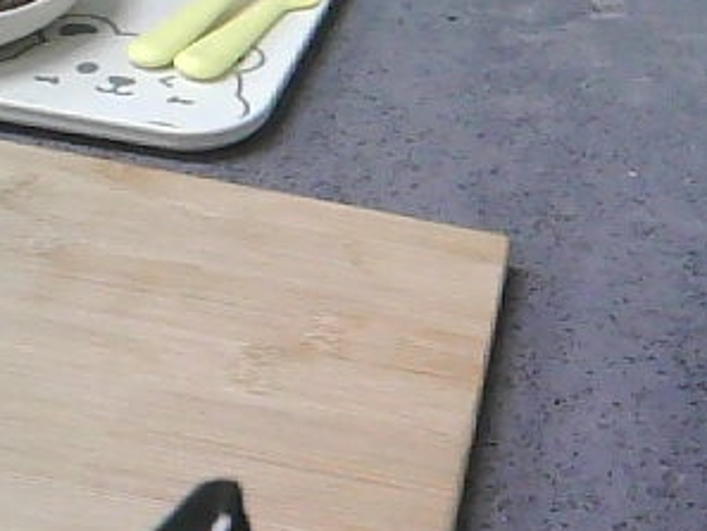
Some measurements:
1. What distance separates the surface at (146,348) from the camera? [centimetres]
Approximately 36.4cm
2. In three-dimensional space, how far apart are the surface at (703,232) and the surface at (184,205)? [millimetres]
Approximately 208mm
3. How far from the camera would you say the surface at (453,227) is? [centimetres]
Approximately 42.5cm
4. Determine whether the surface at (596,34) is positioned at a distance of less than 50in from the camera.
Yes
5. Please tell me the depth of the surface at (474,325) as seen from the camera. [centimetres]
Approximately 38.3cm
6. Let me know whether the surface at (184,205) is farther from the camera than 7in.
Yes
